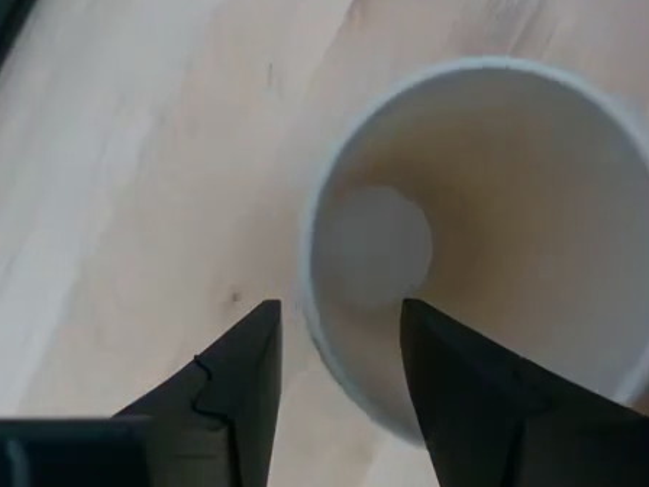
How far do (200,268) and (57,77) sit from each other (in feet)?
0.32

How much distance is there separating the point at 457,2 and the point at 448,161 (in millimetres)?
91

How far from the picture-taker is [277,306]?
0.327 ft

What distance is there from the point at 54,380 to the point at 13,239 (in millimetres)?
60

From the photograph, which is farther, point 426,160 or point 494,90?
point 426,160

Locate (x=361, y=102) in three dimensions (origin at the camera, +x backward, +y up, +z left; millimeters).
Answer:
(-203, 61, -16)

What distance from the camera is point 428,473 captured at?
0.21 meters

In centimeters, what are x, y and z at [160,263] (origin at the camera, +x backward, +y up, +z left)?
(-19.2, -0.8, 6.9)

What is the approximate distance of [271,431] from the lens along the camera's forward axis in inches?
3.51

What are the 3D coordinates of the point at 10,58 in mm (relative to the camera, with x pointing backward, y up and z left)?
(-179, 74, 126)

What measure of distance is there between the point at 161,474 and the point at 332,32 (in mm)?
197

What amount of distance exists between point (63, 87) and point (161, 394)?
0.17 m

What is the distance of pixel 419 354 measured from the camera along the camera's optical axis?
0.307 feet

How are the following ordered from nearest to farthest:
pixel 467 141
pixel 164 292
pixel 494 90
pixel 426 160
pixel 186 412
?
1. pixel 186 412
2. pixel 494 90
3. pixel 467 141
4. pixel 426 160
5. pixel 164 292

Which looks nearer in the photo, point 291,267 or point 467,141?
point 467,141

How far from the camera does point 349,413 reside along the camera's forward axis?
0.20 m

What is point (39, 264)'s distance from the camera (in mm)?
185

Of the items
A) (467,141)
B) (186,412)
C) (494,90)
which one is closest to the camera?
(186,412)

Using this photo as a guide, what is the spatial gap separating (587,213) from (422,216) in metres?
0.08

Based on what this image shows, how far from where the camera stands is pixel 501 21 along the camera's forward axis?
21.1cm

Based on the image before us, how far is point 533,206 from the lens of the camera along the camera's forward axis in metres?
0.14

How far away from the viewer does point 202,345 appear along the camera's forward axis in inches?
7.70

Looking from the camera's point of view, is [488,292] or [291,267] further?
[291,267]
